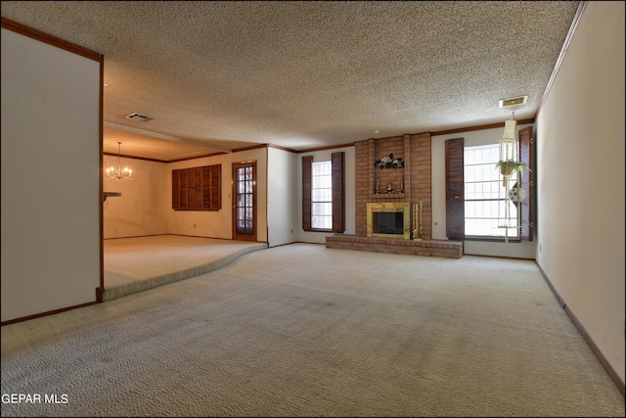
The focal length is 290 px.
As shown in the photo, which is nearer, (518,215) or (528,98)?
(528,98)

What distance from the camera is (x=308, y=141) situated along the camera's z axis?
6.84m

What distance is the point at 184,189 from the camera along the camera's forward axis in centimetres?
902

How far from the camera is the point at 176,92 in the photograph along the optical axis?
3.79 metres

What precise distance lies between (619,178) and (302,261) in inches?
165

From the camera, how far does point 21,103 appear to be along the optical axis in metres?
1.77

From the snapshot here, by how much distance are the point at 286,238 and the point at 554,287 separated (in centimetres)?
551

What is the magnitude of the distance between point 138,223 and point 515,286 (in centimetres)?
925

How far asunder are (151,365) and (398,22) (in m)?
3.04

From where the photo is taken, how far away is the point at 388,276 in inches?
159

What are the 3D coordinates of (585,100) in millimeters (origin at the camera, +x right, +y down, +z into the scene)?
(1983, -790, 2131)

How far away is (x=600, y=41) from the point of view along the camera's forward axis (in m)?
1.83

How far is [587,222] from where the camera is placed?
6.91ft

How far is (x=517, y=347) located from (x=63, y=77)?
14.0ft

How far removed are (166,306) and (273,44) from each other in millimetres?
2693

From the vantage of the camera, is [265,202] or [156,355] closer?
[156,355]

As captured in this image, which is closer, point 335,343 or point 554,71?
point 335,343

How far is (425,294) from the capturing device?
3242mm

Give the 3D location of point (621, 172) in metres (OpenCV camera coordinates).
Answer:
(1.61, -0.19, 1.53)

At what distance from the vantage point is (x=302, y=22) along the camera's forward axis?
2.36 m

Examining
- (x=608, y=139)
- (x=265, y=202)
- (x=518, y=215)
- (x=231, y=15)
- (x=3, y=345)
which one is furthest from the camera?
(x=265, y=202)

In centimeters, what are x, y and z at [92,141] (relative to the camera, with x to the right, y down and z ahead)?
(-214, -65, 284)

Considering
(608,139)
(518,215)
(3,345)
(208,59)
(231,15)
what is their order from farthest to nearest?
(518,215), (208,59), (231,15), (608,139), (3,345)
